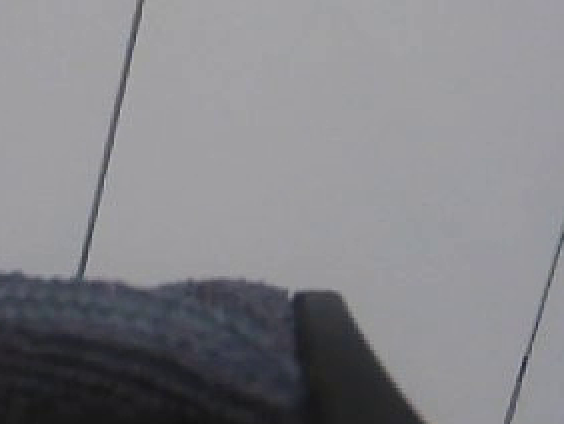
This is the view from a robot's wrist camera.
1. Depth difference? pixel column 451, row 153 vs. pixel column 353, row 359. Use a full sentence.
Pixel column 451, row 153 is farther from the camera than pixel column 353, row 359 by 462 mm.
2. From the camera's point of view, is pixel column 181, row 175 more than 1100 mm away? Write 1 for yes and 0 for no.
0
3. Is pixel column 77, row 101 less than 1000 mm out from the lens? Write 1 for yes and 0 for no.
1
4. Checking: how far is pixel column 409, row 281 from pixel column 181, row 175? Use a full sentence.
The actual distance between pixel column 409, row 281 and pixel column 181, row 175 is close to 145 mm.
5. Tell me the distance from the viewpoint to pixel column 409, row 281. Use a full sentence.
In this image, the depth of pixel column 409, row 281 is roughly 584 mm.
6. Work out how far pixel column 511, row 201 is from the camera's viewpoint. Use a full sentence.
Pixel column 511, row 201 has a depth from the camera of 568 mm.
